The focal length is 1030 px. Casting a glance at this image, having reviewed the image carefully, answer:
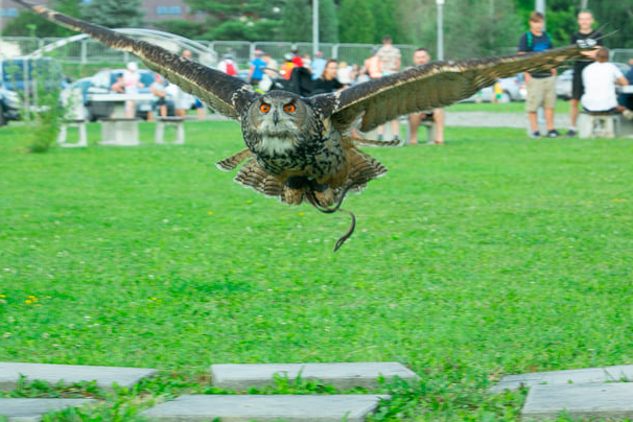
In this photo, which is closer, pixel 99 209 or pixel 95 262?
pixel 95 262

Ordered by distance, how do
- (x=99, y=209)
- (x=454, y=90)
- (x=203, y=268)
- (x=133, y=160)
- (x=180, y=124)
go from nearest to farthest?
1. (x=454, y=90)
2. (x=203, y=268)
3. (x=99, y=209)
4. (x=133, y=160)
5. (x=180, y=124)

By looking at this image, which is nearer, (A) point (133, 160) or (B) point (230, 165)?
(B) point (230, 165)

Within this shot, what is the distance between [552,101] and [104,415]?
15815 mm

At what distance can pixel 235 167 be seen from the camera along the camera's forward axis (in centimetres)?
739

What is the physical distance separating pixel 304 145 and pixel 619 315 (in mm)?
2320

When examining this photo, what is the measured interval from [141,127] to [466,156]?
13.5m

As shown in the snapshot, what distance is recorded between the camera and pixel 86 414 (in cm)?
481

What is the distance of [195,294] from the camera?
748 cm

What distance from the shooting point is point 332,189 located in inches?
275

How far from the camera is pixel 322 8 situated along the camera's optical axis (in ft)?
242

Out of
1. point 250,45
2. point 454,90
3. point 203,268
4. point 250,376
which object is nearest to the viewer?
point 250,376

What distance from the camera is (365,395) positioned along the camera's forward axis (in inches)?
201

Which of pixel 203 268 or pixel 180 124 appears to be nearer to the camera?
pixel 203 268

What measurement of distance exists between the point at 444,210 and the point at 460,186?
2.05 metres

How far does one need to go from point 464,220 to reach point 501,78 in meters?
4.16

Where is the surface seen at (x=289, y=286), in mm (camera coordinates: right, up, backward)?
(-199, -566, -7668)

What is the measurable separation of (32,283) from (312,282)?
214 cm

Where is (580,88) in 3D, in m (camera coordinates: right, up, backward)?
(5.14, 2.39, -19.95)

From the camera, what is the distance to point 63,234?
10.2 metres

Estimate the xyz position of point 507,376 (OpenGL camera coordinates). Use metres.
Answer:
(1.03, -0.90, -5.57)

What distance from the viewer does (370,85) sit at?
6557 millimetres

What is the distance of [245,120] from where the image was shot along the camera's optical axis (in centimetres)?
623
